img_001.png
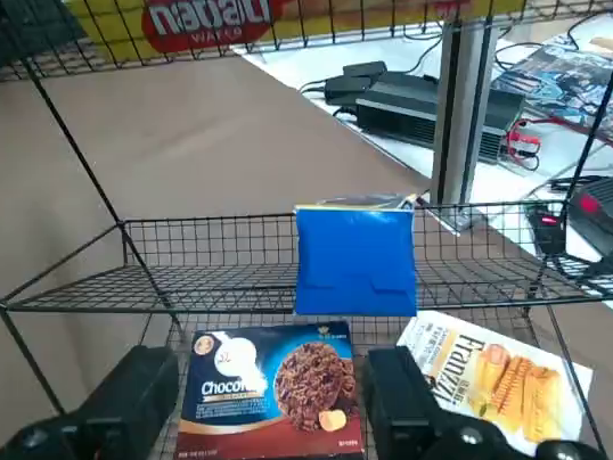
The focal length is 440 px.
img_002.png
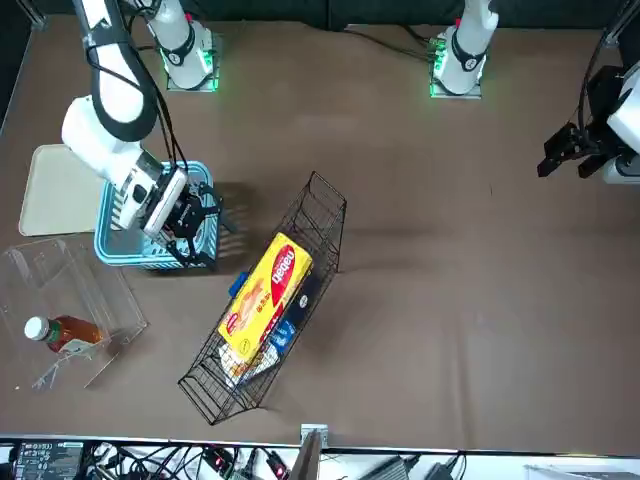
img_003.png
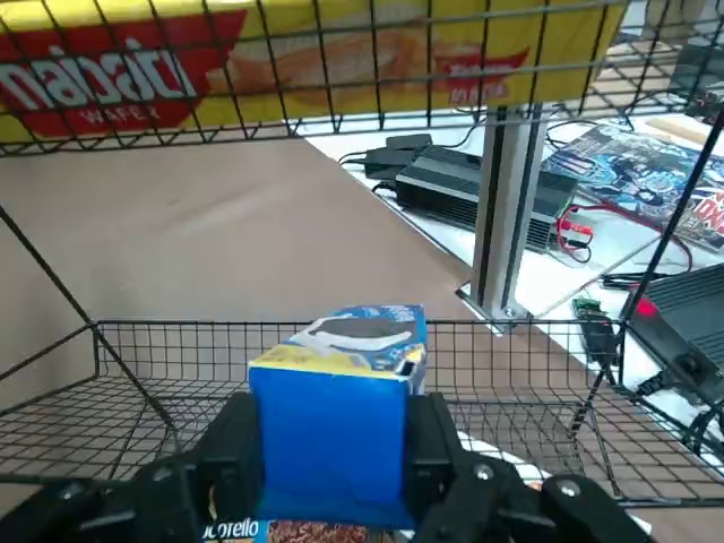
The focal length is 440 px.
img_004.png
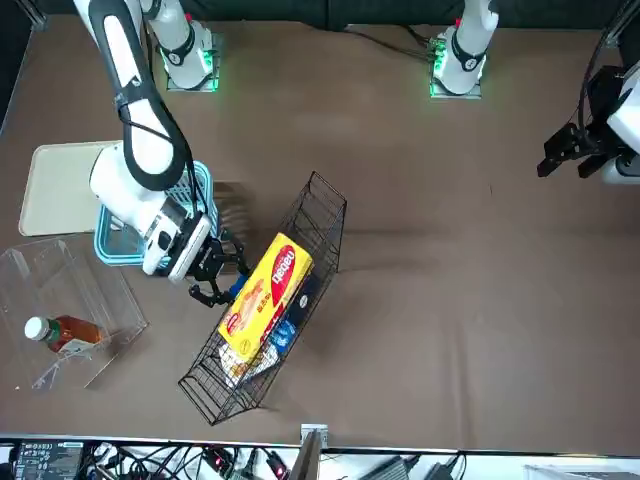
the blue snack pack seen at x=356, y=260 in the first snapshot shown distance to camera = 0.21 m
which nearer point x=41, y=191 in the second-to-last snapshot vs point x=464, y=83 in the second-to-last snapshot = point x=464, y=83 in the second-to-last snapshot
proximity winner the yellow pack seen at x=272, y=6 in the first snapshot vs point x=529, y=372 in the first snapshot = the yellow pack seen at x=272, y=6 in the first snapshot
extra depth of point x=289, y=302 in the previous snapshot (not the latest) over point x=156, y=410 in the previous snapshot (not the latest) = 0.14 m
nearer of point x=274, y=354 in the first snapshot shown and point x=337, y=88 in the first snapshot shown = point x=274, y=354 in the first snapshot shown
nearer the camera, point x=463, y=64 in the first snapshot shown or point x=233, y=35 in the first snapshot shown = point x=233, y=35 in the first snapshot shown
